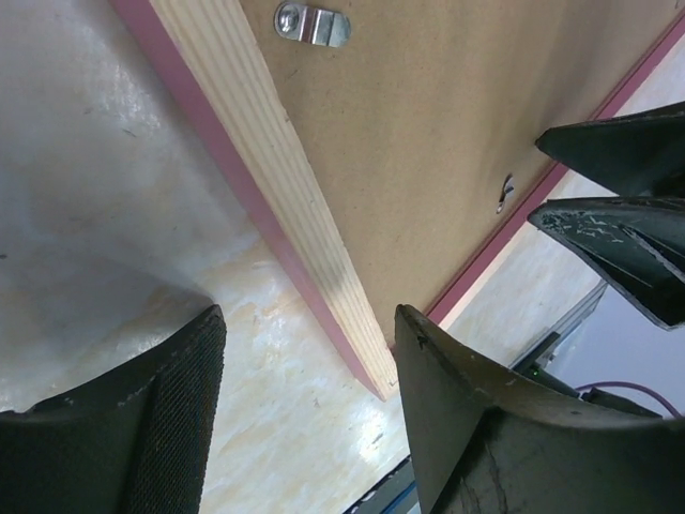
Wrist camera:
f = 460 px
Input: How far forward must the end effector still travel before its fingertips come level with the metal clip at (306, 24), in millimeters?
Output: 35 millimeters
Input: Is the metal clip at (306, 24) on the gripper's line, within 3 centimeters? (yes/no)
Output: No
